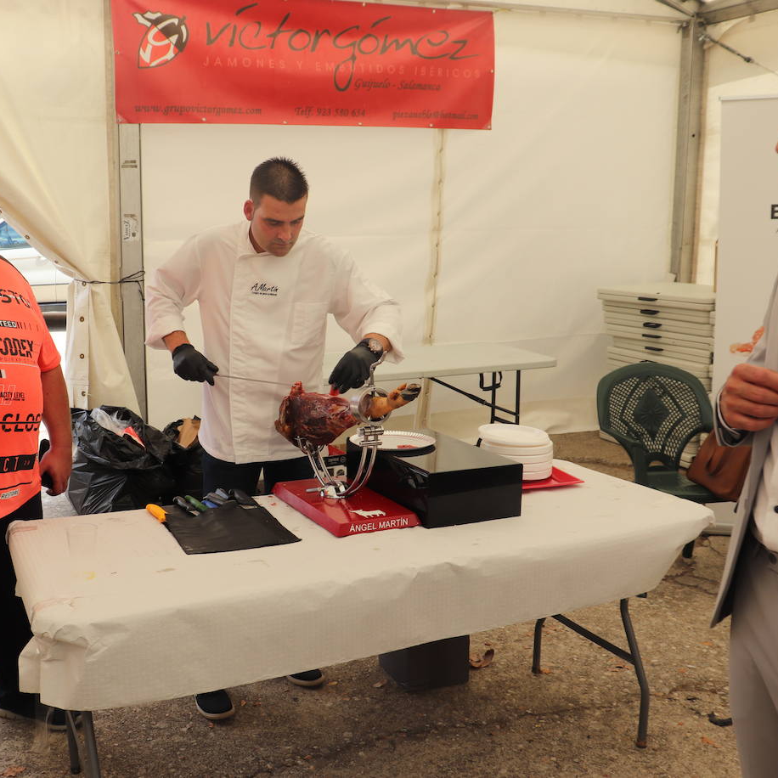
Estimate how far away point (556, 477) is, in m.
2.44
